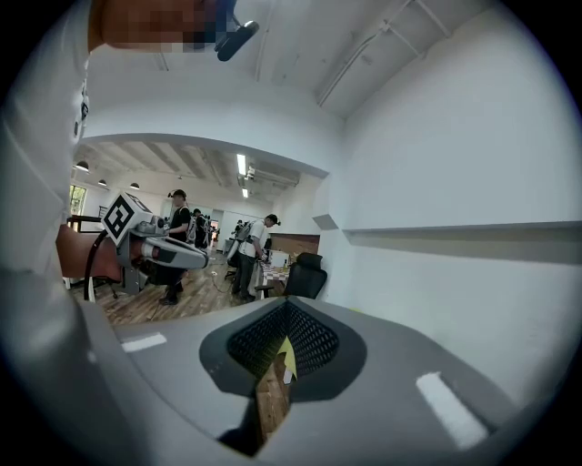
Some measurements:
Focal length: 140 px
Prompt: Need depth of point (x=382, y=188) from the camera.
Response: 98.9 cm.

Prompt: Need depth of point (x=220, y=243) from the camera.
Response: 528.6 cm.

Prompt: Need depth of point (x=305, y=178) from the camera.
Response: 323.0 cm.

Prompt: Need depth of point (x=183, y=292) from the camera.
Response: 203.3 cm.

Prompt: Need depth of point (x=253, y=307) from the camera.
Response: 9.0 cm.

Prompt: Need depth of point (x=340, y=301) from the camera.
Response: 142.3 cm.

